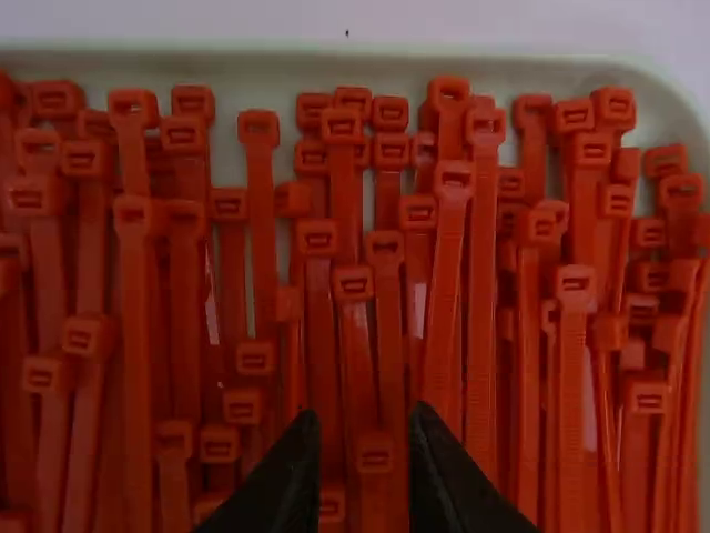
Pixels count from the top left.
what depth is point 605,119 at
10.8 cm
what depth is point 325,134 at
10.1 cm
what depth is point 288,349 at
10.2 cm
